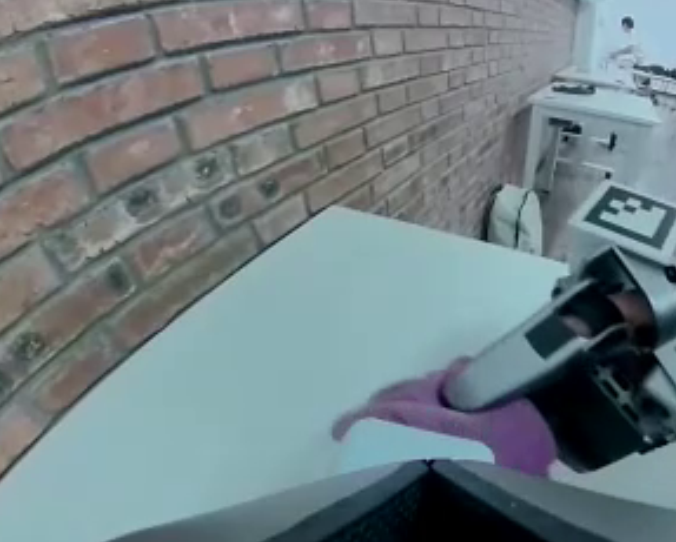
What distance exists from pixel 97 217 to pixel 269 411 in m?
0.28

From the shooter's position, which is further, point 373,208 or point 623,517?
point 373,208

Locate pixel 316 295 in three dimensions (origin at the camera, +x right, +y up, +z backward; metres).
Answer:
(-0.029, -0.033, -0.480)

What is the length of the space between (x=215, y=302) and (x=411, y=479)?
44.9 centimetres

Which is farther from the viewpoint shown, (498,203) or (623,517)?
(498,203)

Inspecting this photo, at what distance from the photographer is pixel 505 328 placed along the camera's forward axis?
1.245 feet

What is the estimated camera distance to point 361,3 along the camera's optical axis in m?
0.58

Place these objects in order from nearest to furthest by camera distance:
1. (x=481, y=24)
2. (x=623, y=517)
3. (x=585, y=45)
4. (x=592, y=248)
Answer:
1. (x=623, y=517)
2. (x=592, y=248)
3. (x=481, y=24)
4. (x=585, y=45)

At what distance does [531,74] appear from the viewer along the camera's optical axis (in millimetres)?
1664

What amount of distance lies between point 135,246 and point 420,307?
0.35 meters

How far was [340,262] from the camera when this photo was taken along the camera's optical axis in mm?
529

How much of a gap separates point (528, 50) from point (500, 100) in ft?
1.80

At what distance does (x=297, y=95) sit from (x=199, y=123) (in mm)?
180

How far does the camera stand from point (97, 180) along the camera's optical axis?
36.5cm

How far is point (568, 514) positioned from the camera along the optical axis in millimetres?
58

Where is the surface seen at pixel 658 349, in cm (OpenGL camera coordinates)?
(15.9, -3.9, -13.1)

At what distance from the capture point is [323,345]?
0.41 metres

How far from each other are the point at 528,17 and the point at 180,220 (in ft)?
6.16

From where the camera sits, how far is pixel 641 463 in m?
0.21

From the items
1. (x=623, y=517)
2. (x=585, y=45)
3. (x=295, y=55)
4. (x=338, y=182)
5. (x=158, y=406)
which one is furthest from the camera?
(x=585, y=45)

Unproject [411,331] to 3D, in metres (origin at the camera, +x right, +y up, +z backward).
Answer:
(0.084, -0.070, -0.405)

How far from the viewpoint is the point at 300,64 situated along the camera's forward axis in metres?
0.53

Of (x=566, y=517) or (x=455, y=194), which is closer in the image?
(x=566, y=517)
